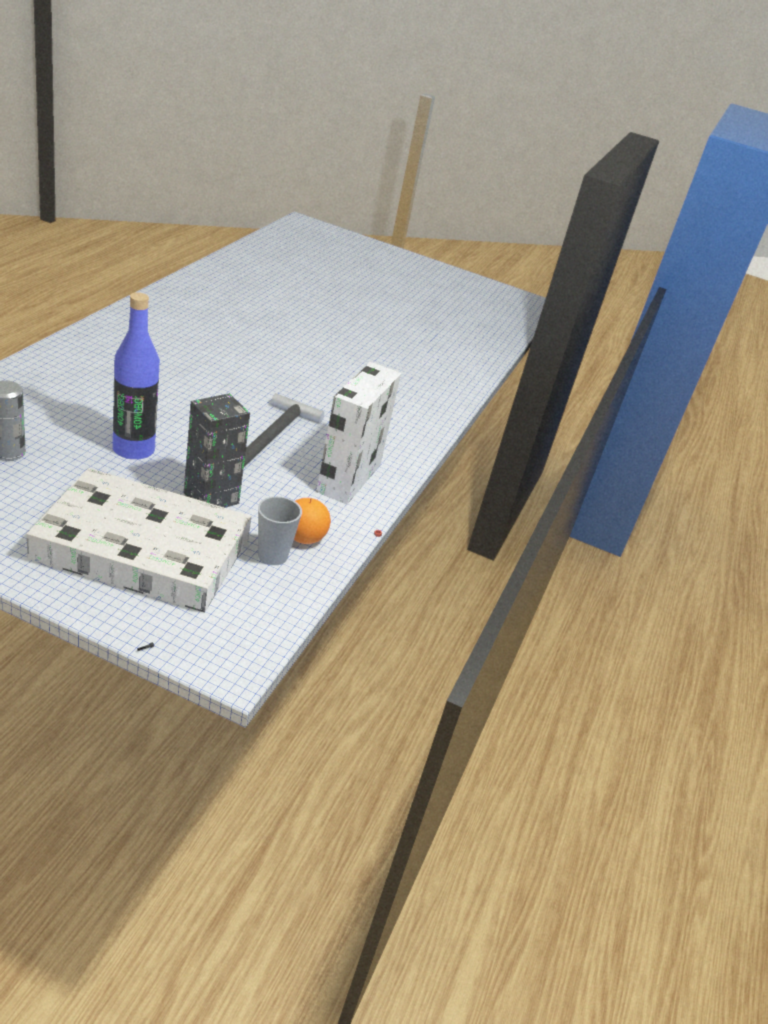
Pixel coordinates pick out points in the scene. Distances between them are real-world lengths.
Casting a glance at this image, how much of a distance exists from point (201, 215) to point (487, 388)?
2.588 m

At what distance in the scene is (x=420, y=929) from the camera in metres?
1.735

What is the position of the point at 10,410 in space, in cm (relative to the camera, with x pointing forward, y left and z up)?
(154.7, 62.2, 16.9)

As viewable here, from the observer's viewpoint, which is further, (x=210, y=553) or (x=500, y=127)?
(x=500, y=127)

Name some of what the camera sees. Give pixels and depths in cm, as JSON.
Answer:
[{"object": "bottle", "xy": [136, 386], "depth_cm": 159.1}, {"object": "cup", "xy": [276, 532], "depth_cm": 146.9}]

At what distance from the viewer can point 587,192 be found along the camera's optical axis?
2074 millimetres

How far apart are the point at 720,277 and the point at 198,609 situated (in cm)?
160.7

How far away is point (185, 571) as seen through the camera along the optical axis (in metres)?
1.393

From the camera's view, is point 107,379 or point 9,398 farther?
point 107,379

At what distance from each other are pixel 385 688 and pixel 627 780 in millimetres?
591

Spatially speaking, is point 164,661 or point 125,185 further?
point 125,185

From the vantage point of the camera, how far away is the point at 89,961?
157.6 centimetres

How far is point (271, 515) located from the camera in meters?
1.522

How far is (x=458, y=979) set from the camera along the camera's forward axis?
167.2cm

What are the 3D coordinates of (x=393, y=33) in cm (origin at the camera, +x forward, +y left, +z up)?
(405.1, -4.1, 208.6)

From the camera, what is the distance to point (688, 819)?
2.061 metres

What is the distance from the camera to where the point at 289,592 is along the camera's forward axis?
58.12 inches

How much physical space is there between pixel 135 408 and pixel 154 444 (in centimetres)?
10.1
